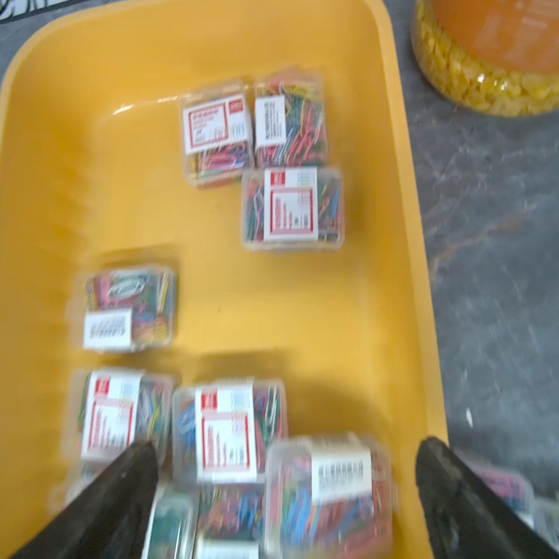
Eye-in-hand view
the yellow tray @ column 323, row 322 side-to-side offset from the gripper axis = right 2.4 centimetres
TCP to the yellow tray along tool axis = 12.0 centimetres
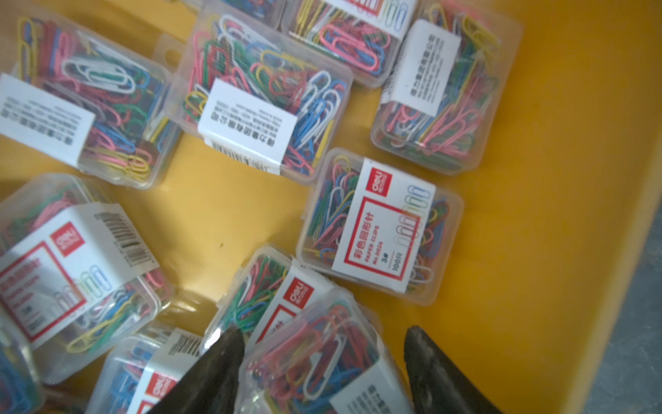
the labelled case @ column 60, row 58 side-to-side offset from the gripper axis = left 10.6 centimetres
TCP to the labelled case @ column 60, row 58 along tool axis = 4.3 centimetres
